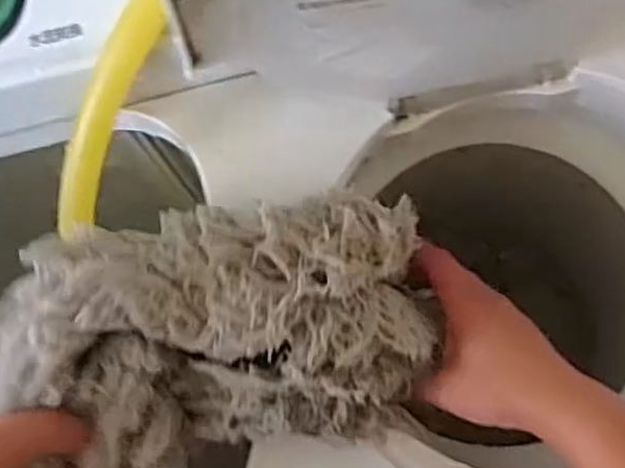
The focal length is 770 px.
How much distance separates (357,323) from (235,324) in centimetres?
6.3

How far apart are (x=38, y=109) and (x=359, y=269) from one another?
221 millimetres

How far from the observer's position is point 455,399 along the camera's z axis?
1.353 feet

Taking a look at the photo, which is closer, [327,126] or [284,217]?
[284,217]

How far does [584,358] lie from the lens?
2.507 feet

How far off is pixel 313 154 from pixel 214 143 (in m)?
0.059

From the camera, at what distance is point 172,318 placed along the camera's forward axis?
0.371 metres

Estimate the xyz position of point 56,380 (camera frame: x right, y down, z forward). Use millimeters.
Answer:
(-121, 70, 359)

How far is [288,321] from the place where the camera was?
0.377 metres

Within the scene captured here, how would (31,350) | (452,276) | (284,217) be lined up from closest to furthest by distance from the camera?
(31,350) < (284,217) < (452,276)

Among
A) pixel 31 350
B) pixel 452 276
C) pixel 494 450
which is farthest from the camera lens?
pixel 494 450

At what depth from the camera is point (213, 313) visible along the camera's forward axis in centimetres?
37.7

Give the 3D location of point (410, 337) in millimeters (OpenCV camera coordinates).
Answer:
(52, 55, 403)

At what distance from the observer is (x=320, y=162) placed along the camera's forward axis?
0.463 metres

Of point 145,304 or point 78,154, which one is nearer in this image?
point 145,304

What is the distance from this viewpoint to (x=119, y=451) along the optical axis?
0.373 metres

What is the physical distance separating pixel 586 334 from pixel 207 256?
500 mm

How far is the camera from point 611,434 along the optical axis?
1.211 feet

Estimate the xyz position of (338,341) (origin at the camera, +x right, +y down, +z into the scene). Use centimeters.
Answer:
(1.3, 5.5, 38.4)

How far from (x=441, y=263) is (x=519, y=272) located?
364mm

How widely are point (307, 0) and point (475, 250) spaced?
1.673ft

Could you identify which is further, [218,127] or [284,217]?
[218,127]

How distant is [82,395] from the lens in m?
0.368
